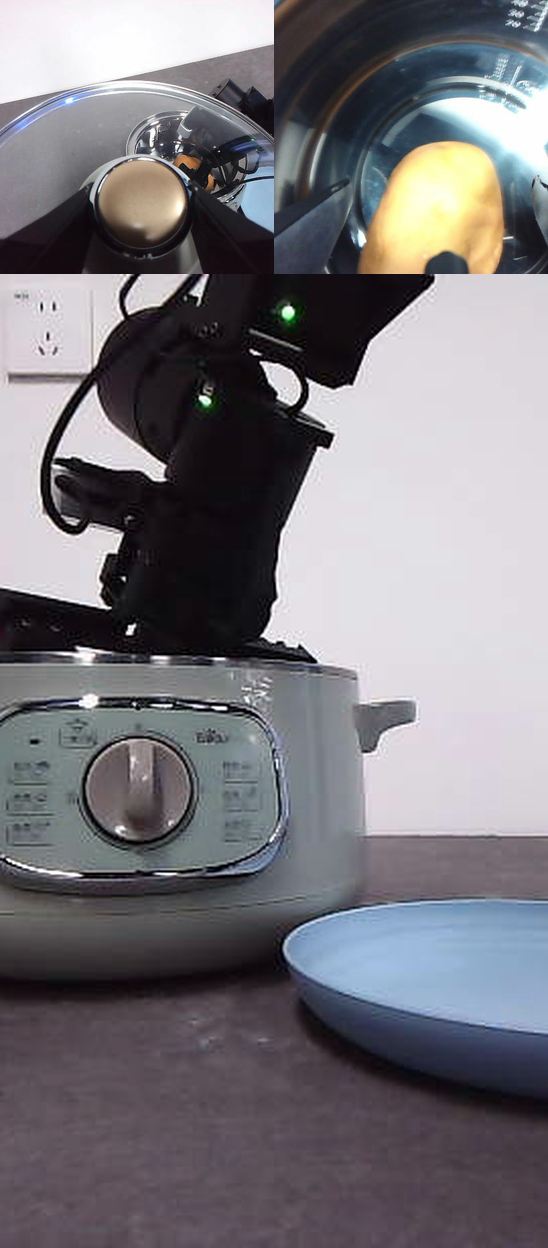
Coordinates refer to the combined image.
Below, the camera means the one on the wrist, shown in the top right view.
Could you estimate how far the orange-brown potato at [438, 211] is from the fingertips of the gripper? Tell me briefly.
The orange-brown potato at [438, 211] lies roughly 4.2 cm from the fingertips.
